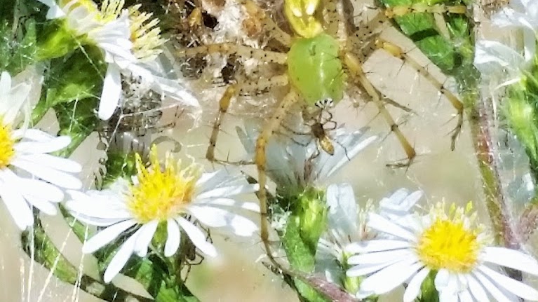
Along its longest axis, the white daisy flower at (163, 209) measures 16 mm.
